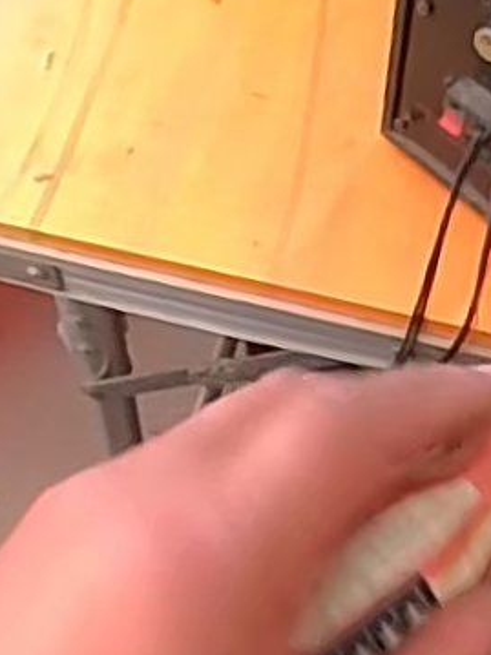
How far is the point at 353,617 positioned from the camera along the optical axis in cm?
21.5

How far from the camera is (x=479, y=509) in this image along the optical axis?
0.735 ft

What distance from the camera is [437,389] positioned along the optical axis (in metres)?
0.220

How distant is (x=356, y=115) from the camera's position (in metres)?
0.441

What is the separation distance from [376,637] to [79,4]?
334 millimetres

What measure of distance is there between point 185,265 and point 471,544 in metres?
0.221

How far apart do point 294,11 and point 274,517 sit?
321 millimetres

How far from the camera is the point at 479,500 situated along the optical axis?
22.4 centimetres

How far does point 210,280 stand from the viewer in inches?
16.70

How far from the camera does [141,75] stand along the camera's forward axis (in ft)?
1.497

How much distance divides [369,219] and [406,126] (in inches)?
1.40

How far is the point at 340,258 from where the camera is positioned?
0.417 meters

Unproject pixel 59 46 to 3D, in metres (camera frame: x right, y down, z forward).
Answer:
(-0.074, -0.112, 0.465)

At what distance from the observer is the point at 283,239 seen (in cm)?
42.3

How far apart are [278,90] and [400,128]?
0.190 ft

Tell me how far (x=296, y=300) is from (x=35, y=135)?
0.391 ft

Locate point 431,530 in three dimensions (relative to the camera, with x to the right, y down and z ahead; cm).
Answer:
(3.5, 3.8, 22.0)

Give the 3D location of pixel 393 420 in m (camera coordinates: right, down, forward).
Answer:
(0.027, 0.017, 0.211)
